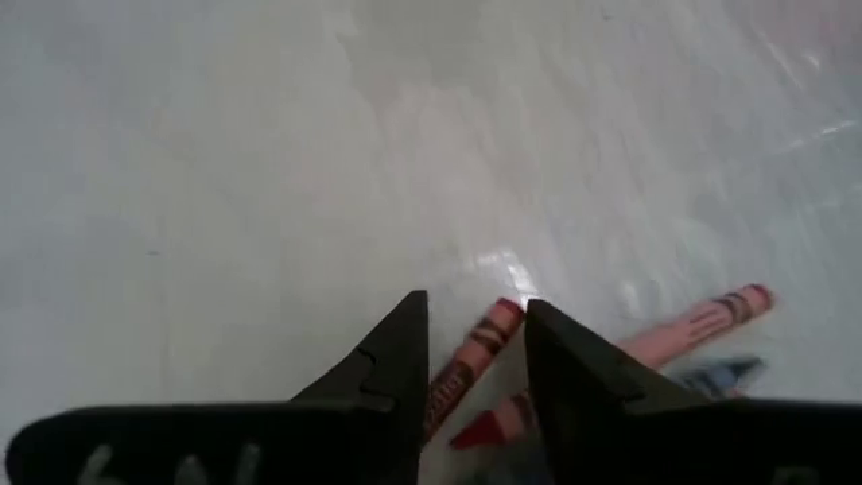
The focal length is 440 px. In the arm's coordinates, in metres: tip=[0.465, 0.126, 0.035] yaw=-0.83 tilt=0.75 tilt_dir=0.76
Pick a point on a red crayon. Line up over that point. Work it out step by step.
Red crayon: pixel (465, 363)
Spot straight below the gripper: (477, 318)
Gap right in the picture ~ -0.003 m
Gap up in the picture ~ -0.011 m
Picture right, in the arm's axes = (cos(yaw), sin(yaw)) = (cos(-0.83), sin(-0.83)) = (0.675, -0.738)
Picture up, in the arm's axes = (-sin(yaw), cos(yaw)) = (0.738, 0.675)
Move = gap right * picture right + gap up * picture up = -0.003 * (0.675, -0.738) + (-0.011) * (0.738, 0.675) = (-0.010, -0.005) m
Target = tip + move = (0.465, 0.126) + (-0.010, -0.005) = (0.455, 0.121) m
Length of the move = sqrt((-0.010)**2 + (-0.005)**2) = 0.011 m
Lined up already (within 0.02 m)? 0.011 < 0.02, so yes
